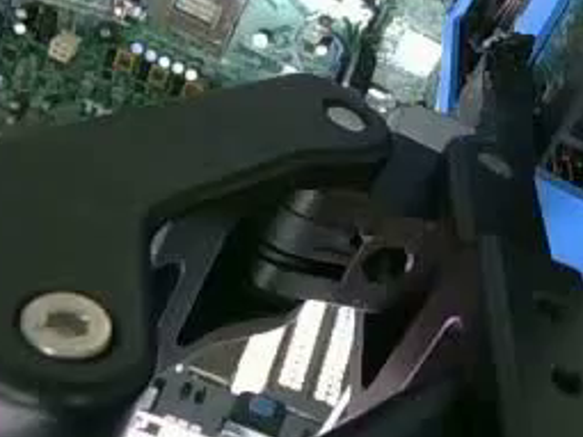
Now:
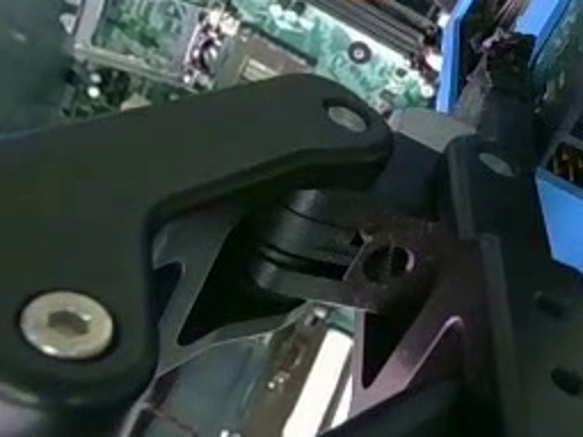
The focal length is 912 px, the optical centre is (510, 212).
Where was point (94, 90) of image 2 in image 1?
[20, 27]
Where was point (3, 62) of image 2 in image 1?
out of view
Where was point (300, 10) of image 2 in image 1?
out of view
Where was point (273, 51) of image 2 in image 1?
out of view
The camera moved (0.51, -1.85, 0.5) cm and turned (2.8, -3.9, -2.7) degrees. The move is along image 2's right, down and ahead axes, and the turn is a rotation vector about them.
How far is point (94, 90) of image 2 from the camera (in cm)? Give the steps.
Same point in image 1: (20, 27)
Lens distortion: too large to triangulate
Depth ≈ 47.6 cm
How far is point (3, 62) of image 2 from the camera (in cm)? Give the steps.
Same point in image 1: out of view, so can't triangulate
Depth ≈ 40.1 cm
